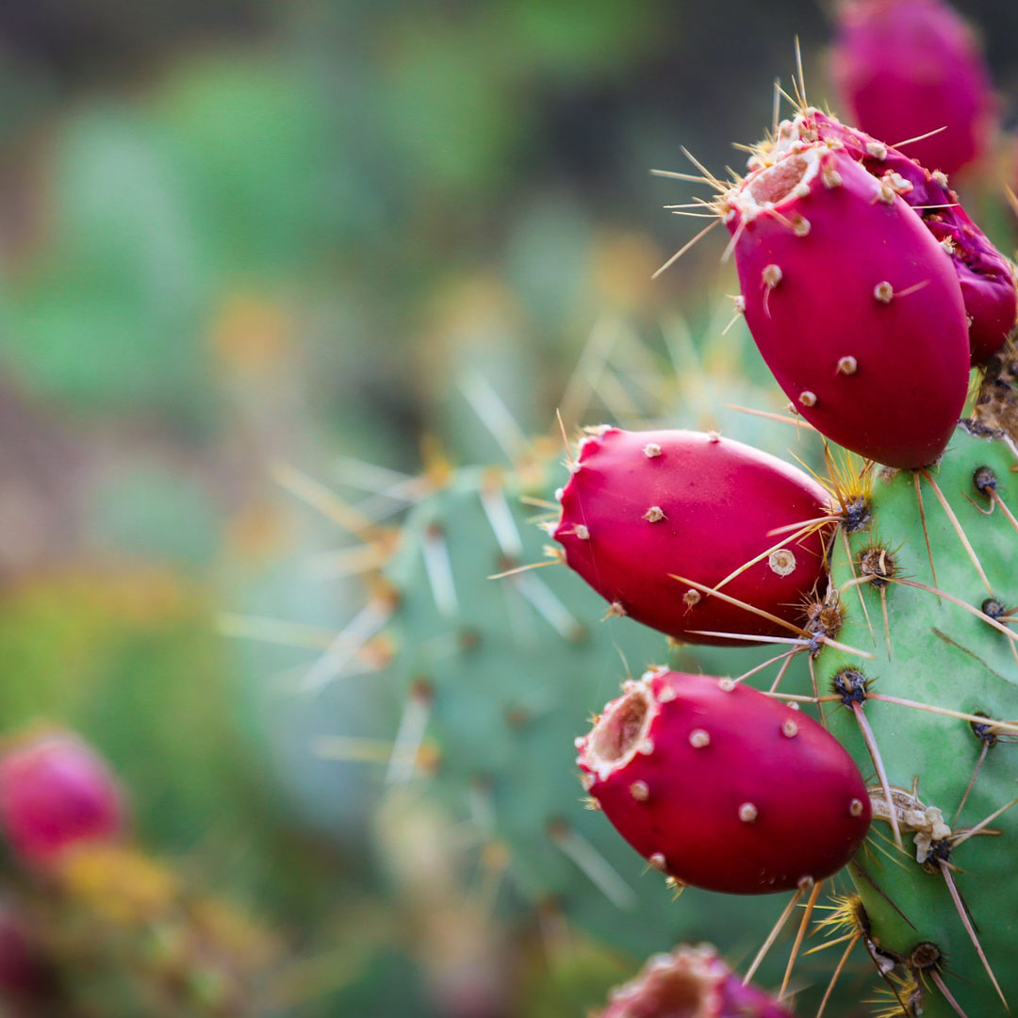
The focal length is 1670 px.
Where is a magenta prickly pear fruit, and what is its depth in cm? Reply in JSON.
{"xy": [850, 303], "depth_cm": 29.4}
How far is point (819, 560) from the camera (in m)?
0.338
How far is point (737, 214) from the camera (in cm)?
29.7
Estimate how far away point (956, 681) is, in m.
0.324
